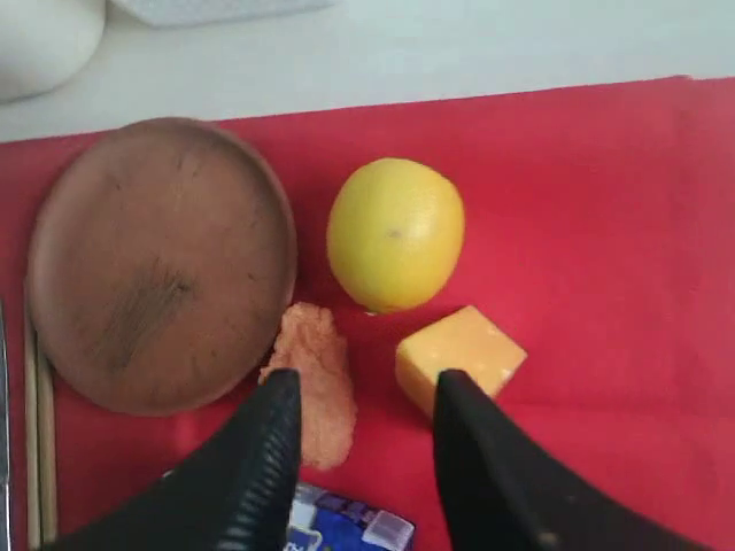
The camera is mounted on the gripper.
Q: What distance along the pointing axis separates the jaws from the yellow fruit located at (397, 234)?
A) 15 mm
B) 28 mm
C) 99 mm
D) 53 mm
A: C
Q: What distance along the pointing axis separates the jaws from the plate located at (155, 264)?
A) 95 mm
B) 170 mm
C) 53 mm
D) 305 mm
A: B
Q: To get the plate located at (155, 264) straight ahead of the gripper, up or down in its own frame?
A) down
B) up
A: A
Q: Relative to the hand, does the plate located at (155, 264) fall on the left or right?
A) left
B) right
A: A
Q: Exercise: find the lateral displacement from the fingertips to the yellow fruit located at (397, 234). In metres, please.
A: right by 0.012 m
